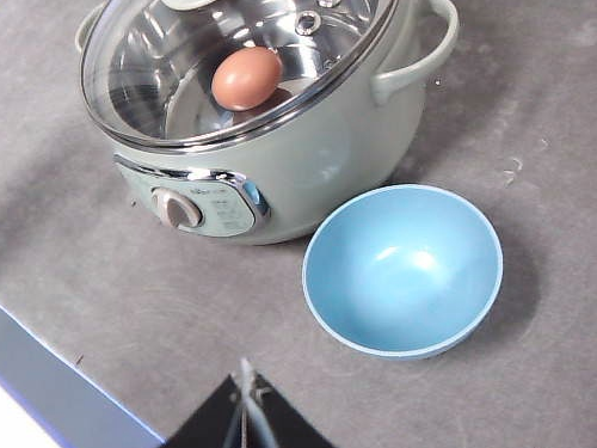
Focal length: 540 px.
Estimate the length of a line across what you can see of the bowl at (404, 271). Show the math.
Actual span ≈ 12.2 cm
Edges: (302, 271), (503, 271)
Apparent span = 503 − 302 = 201 px
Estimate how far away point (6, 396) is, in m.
0.472
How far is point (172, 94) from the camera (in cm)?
46.6
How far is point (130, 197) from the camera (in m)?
0.522
